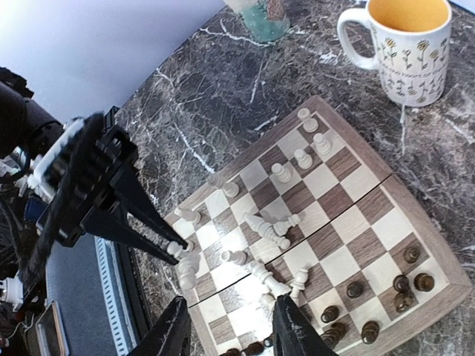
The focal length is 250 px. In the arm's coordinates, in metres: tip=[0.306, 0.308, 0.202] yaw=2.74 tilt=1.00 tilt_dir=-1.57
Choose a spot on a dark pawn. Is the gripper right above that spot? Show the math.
Dark pawn: at (330, 314)
Going straight down, the gripper lands at: (319, 292)
Gap right in the picture ~ 0.014 m
Gap up in the picture ~ -0.020 m
Picture right, in the arm's axes = (cos(yaw), sin(yaw)) = (cos(2.74), sin(2.74)) = (-0.920, 0.391)
Picture up, in the arm's axes = (-sin(yaw), cos(yaw)) = (-0.391, -0.920)
Move = gap right * picture right + gap up * picture up = 0.014 * (-0.920, 0.391) + (-0.020) * (-0.391, -0.920) = (-0.005, 0.024) m
New position = tip + move = (0.306, 0.308) + (-0.005, 0.024) = (0.301, 0.332) m
Length of the move = sqrt((-0.005)**2 + 0.024**2) = 0.025 m
Lined up (within 0.02 m)? 0.025 >= 0.02, so no
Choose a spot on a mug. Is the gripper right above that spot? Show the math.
Mug: at (421, 44)
Going straight down, the gripper lands at: (319, 292)
Gap right in the picture ~ 0.148 m
Gap up in the picture ~ 0.180 m
Picture right, in the arm's axes = (cos(yaw), sin(yaw)) = (cos(2.74), sin(2.74)) = (-0.920, 0.391)
Picture up, in the arm's axes = (-sin(yaw), cos(yaw)) = (-0.391, -0.920)
Move = gap right * picture right + gap up * picture up = 0.148 * (-0.920, 0.391) + 0.180 * (-0.391, -0.920) = (-0.207, -0.108) m
New position = tip + move = (0.306, 0.308) + (-0.207, -0.108) = (0.099, 0.200) m
Length of the move = sqrt((-0.207)**2 + (-0.108)**2) = 0.233 m
Lined up (within 0.02 m)? 0.233 >= 0.02, so no
